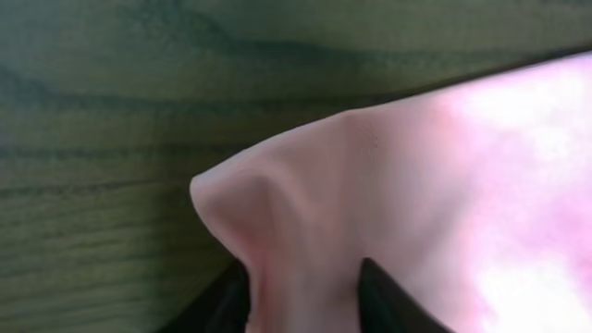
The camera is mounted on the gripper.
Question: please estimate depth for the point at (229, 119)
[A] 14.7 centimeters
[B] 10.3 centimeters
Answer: [B] 10.3 centimeters

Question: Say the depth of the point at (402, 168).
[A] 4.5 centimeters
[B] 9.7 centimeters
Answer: [B] 9.7 centimeters

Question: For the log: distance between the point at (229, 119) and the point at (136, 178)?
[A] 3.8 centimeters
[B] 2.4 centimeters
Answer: [A] 3.8 centimeters

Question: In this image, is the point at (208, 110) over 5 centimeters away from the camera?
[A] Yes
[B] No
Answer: [A] Yes

